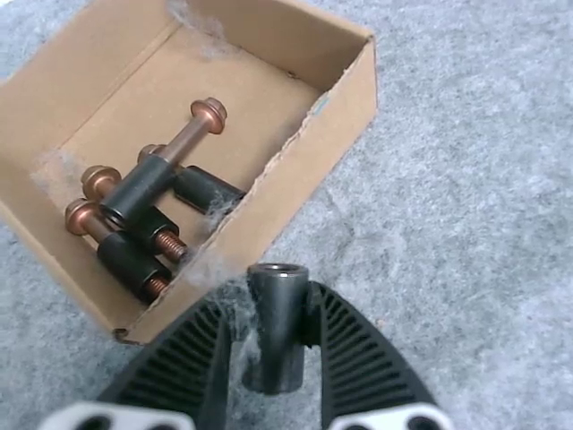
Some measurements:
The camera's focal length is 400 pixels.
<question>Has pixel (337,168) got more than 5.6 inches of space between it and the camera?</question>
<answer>yes</answer>
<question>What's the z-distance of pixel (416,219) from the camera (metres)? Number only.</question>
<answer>0.182</answer>
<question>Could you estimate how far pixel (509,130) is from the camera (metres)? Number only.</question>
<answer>0.189</answer>
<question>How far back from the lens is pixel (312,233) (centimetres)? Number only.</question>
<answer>19.1</answer>
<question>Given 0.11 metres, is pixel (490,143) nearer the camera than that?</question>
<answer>no</answer>
